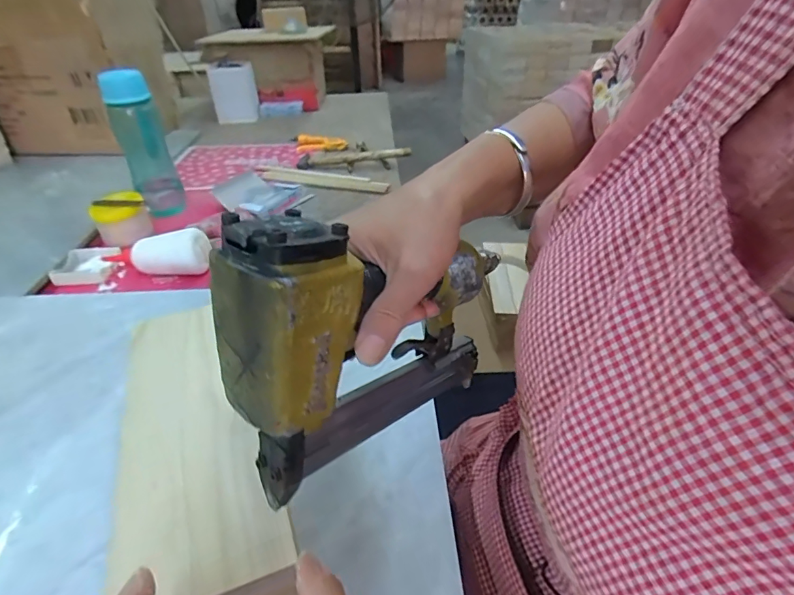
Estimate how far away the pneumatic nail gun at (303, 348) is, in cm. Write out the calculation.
Endpoints: (286, 212), (284, 506)
True size: about 18.5 cm
Size in the image = sqrt((286 - 284)^2 + (506 - 212)^2) = 294 px
Focal length: about 450 px
Depth = focal length * true size / size in the image = 450 * 18.5 / 294 = 28.3 cm
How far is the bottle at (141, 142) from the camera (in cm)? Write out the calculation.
Endpoints: (118, 68), (168, 216)
True size: about 26.7 cm
Size in the image = sqrt((168 - 118)^2 + (216 - 68)^2) = 156 px
Depth = focal length * true size / size in the image = 450 * 26.7 / 156 = 77.0 cm
